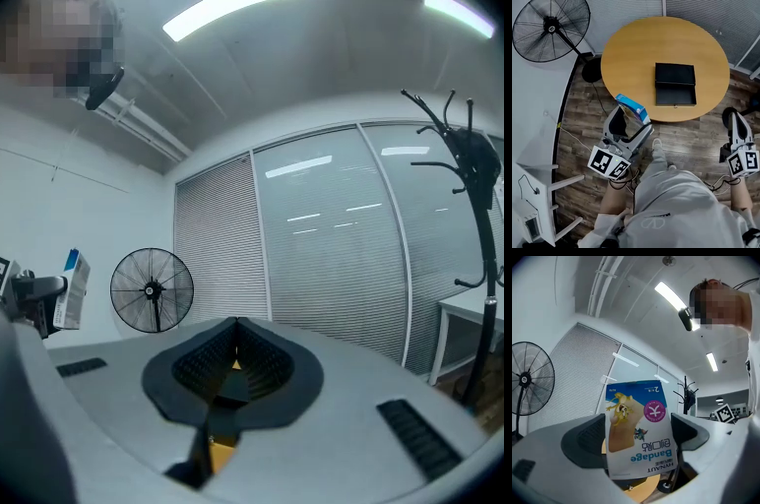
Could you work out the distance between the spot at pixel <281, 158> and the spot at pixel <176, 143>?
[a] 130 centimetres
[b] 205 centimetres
a
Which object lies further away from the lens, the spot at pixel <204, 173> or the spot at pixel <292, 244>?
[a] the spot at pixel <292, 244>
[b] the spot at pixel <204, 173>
b
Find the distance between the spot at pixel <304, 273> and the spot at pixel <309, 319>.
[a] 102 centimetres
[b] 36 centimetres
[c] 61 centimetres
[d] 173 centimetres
b
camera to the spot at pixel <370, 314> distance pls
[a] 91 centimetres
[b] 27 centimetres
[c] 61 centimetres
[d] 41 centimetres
a
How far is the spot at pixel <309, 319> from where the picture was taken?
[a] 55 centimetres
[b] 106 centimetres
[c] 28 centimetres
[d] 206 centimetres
b
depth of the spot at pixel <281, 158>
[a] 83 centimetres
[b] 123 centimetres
b
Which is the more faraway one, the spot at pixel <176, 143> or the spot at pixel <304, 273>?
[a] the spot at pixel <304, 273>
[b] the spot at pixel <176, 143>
b
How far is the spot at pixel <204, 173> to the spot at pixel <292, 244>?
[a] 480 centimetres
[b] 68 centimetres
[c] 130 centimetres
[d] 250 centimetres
c
